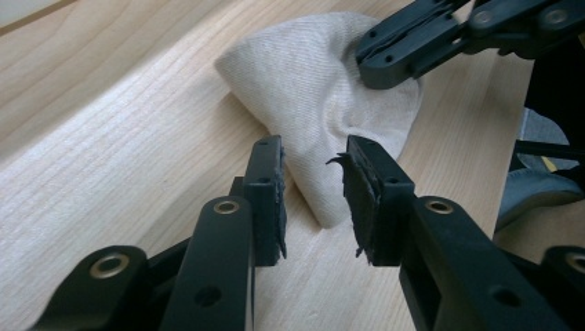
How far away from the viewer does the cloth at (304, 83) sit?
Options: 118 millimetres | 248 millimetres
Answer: 118 millimetres
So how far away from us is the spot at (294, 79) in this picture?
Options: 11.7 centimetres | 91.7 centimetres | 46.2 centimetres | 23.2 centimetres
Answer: 11.7 centimetres
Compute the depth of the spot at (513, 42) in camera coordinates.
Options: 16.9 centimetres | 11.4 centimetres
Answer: 11.4 centimetres
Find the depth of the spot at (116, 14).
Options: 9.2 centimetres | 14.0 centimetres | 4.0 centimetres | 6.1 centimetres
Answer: 14.0 centimetres
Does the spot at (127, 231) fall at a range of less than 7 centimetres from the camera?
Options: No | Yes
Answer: No
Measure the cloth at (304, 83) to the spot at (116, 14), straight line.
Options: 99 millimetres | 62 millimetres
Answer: 99 millimetres
